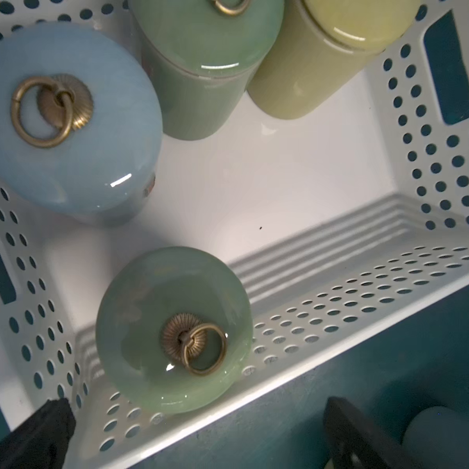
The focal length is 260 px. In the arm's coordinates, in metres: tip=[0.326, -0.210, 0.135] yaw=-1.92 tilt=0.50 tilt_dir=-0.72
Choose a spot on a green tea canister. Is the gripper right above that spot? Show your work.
Green tea canister: pixel (174, 331)
Where the gripper would land: (189, 372)
Gap right in the image ≈ -0.006 m
Gap up in the image ≈ 0.017 m
Image right, in the arm's axes = (cos(yaw), sin(yaw)) = (cos(-1.92), sin(-1.92)) = (-0.342, -0.940)
Image up, in the arm's axes = (-sin(yaw), cos(yaw)) = (0.940, -0.342)
Move = gap right · image right + gap up · image up = -0.006 · (-0.342, -0.940) + 0.017 · (0.940, -0.342) = (0.018, 0.000) m
Target = tip + move = (0.326, -0.210) + (0.018, 0.000) = (0.344, -0.210) m
Length of the move = √(0.018² + 0.000²) = 0.018 m
Lined up (within 0.02 m)? 0.018 < 0.02, so yes
